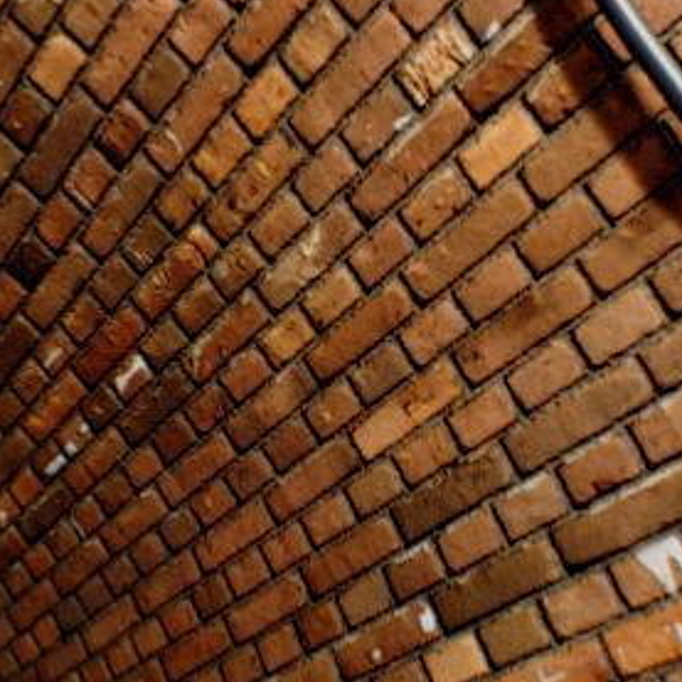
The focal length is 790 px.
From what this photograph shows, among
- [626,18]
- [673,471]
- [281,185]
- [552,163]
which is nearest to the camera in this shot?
[626,18]

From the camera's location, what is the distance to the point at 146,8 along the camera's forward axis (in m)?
1.60

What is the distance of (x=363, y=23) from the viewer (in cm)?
141

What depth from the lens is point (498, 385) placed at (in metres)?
1.42

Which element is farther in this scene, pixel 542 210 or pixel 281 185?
pixel 281 185

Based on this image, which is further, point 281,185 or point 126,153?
point 126,153

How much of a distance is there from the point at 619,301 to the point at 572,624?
0.57 meters

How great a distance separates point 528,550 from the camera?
1391 mm

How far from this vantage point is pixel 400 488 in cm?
159

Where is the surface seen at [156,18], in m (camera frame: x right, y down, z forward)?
(-0.35, -0.63, 1.60)

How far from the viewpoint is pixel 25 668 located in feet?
8.62

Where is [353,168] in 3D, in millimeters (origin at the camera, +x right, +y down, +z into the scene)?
(33, -328, 1516)

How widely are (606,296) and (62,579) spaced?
1852 mm

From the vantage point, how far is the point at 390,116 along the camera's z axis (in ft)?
4.74

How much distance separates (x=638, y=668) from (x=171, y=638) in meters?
1.30

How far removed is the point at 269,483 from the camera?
1.83m

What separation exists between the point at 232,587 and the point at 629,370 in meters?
1.15

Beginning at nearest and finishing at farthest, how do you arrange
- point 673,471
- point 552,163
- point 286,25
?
point 673,471 < point 552,163 < point 286,25

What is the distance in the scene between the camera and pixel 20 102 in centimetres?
181

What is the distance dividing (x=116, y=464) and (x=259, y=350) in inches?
24.5

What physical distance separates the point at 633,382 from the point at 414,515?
0.54 metres

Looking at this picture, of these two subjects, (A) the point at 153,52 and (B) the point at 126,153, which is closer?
(A) the point at 153,52

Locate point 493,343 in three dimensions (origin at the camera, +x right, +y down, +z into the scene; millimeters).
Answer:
(286, 5, 1417)
